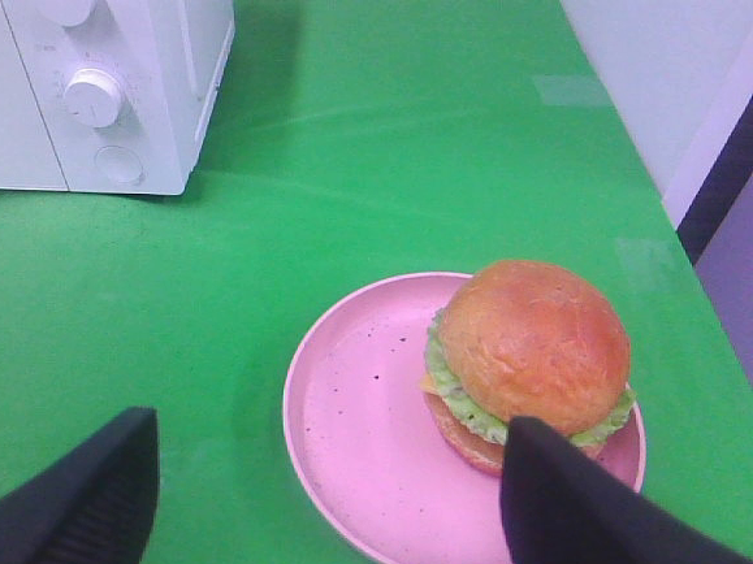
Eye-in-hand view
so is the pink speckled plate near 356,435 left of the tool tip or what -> No.
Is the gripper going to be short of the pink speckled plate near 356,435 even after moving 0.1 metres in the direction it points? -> Yes.
